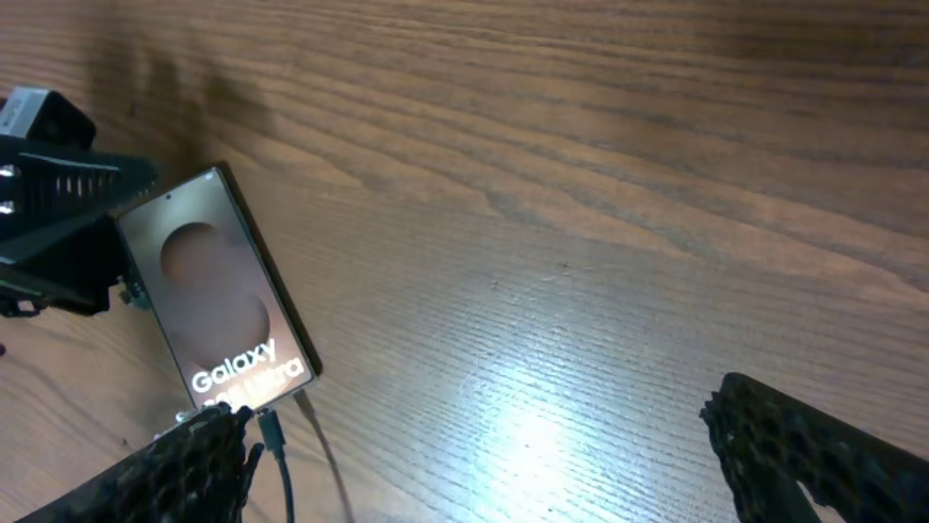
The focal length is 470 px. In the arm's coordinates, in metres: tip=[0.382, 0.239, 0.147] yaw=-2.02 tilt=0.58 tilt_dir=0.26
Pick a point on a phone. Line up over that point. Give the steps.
Phone: pixel (237, 339)
Going straight down, the gripper lands at: (583, 331)
Error right in the picture ~ -0.223 m
Error up in the picture ~ -0.019 m
Picture right, in the arm's axes = (cos(yaw), sin(yaw)) = (cos(-2.02), sin(-2.02)) = (-0.434, -0.901)
Picture up, in the arm's axes = (-sin(yaw), cos(yaw)) = (0.901, -0.434)
Move = error right * picture right + error up * picture up = -0.223 * (-0.434, -0.901) + (-0.019) * (0.901, -0.434) = (0.080, 0.209) m
New position = tip + move = (0.382, 0.239) + (0.080, 0.209) = (0.462, 0.448) m
Distance to move = sqrt(0.080**2 + 0.209**2) = 0.224 m
Lined up to begin with (within 0.02 m)? 0.224 >= 0.02, so no
